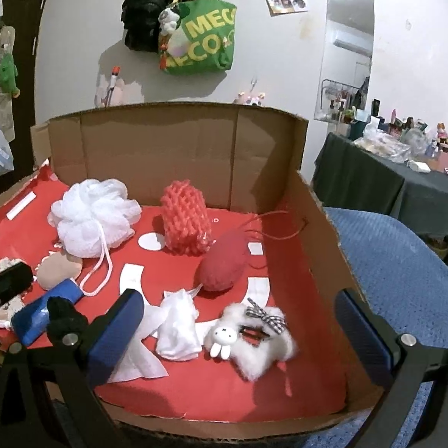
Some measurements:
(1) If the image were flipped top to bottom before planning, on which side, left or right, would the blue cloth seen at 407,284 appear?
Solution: Right.
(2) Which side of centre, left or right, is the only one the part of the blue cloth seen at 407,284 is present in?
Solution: Right.
